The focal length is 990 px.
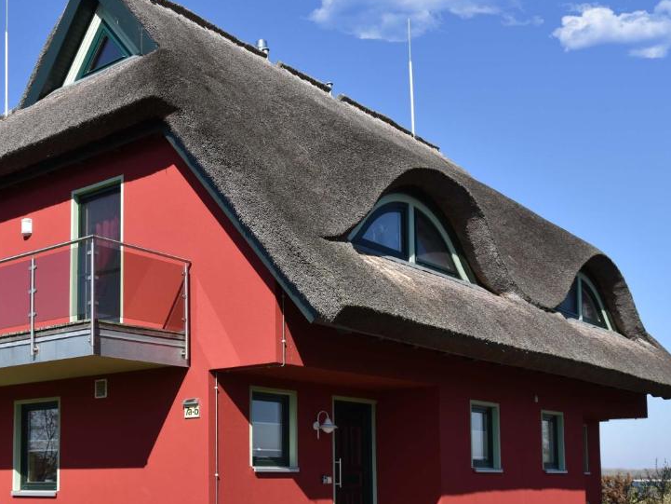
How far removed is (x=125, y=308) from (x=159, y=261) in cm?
83

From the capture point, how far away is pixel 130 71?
14519 mm

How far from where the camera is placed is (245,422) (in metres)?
13.3

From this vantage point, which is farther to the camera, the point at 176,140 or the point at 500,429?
the point at 500,429

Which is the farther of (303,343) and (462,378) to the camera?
(462,378)

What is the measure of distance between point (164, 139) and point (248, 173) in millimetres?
1822

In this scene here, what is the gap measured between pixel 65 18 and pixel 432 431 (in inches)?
365

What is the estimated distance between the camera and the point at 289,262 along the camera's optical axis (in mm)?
12035

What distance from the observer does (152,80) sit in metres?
13.5

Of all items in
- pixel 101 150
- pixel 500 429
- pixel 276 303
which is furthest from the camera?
pixel 500 429

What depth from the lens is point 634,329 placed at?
2383 centimetres

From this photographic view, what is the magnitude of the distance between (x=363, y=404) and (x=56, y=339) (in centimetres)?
563

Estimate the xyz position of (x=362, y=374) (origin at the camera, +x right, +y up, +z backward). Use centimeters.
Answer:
(38, -173, -1397)

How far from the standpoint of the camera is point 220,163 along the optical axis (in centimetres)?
1286

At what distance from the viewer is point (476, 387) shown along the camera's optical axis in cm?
1709

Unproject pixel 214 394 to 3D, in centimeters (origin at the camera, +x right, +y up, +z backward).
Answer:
(-158, -186, -1290)

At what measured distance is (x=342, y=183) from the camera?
14.4 meters

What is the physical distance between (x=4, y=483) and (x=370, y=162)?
7662 mm

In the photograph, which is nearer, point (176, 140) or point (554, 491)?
point (176, 140)

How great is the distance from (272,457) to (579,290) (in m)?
10.6

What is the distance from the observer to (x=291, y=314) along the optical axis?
12749 millimetres

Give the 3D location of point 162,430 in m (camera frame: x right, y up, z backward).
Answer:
(-2.33, -2.41, -13.26)

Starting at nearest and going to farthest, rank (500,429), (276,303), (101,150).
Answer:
(276,303) < (101,150) < (500,429)
